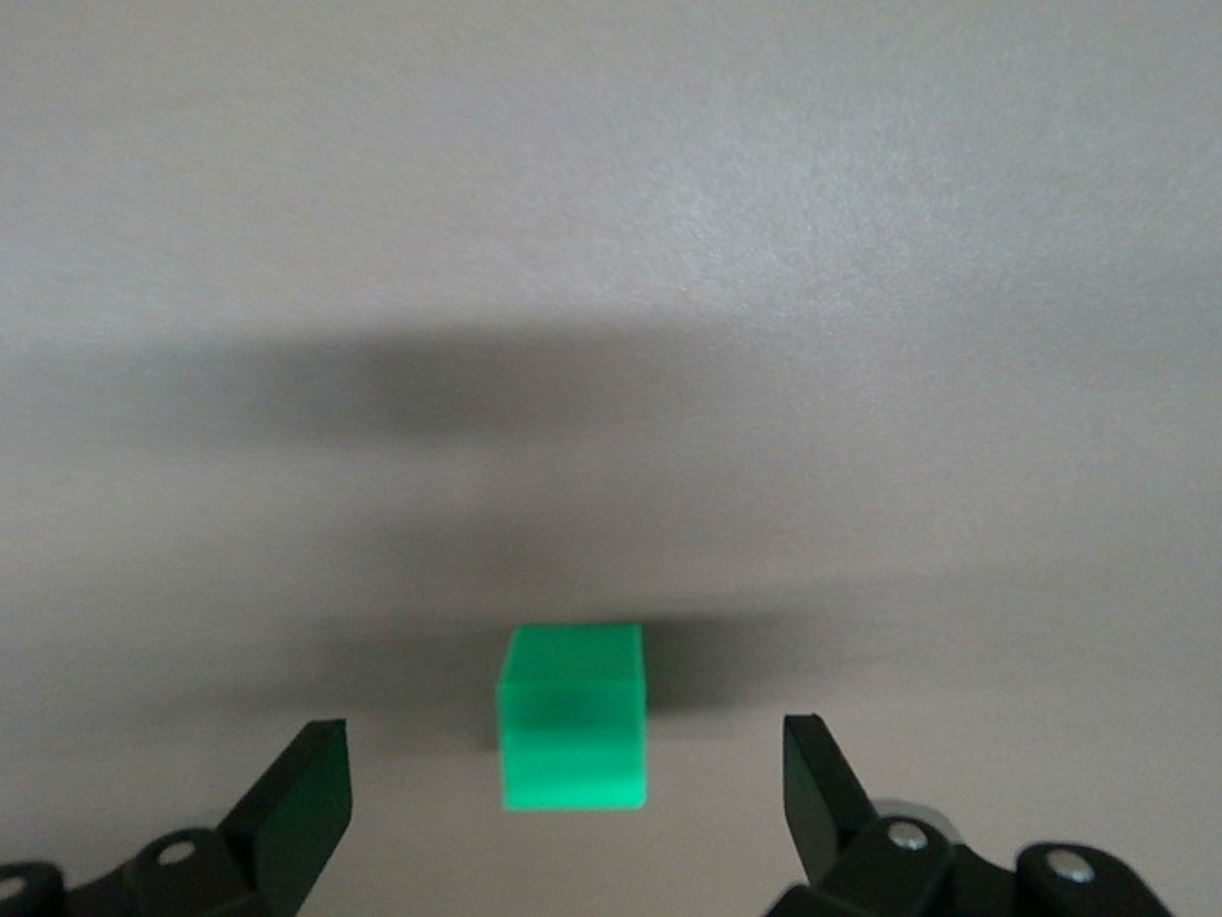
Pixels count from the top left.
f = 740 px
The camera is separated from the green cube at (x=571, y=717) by 17.4 centimetres.
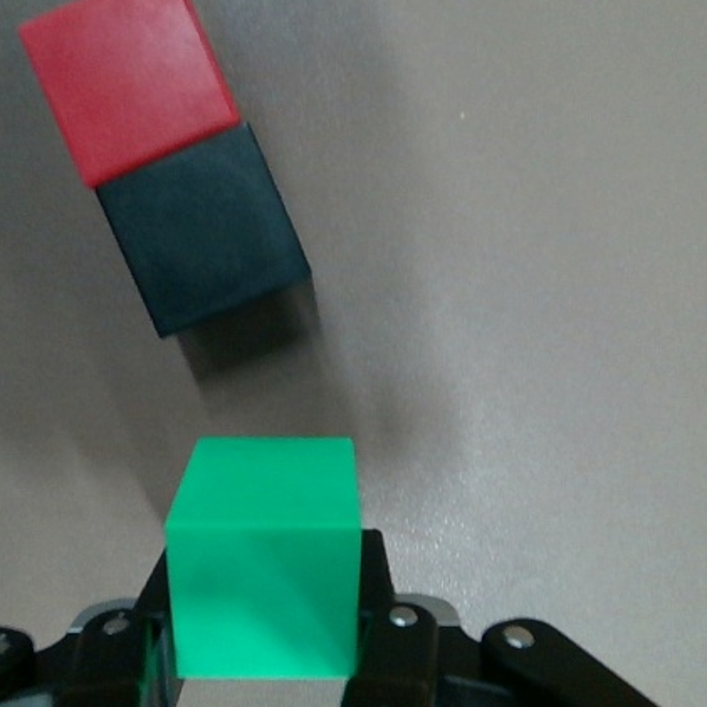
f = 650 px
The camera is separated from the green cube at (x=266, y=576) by 11.2 centimetres.
